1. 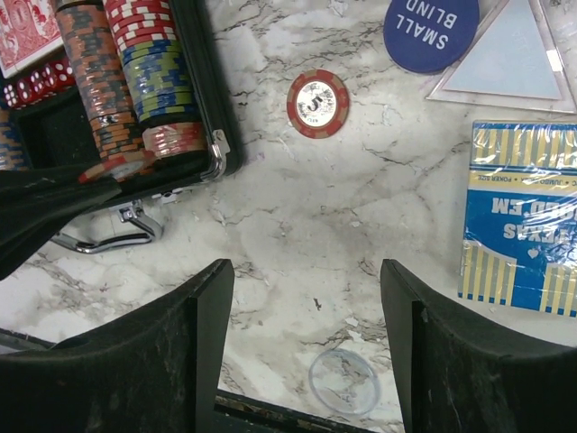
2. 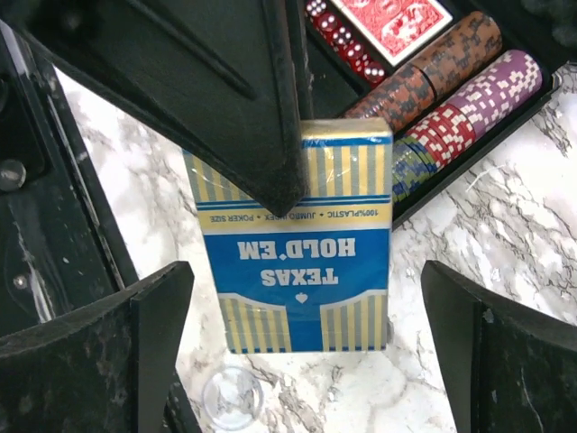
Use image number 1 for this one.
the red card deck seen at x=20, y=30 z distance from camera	0.31 m
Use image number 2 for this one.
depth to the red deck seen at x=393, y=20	0.32 m
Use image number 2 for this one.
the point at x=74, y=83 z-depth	0.40 m
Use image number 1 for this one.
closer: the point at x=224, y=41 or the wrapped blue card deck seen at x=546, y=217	the wrapped blue card deck seen at x=546, y=217
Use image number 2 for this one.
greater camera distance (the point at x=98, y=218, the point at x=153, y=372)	the point at x=98, y=218
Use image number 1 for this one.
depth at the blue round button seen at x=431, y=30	0.19 m
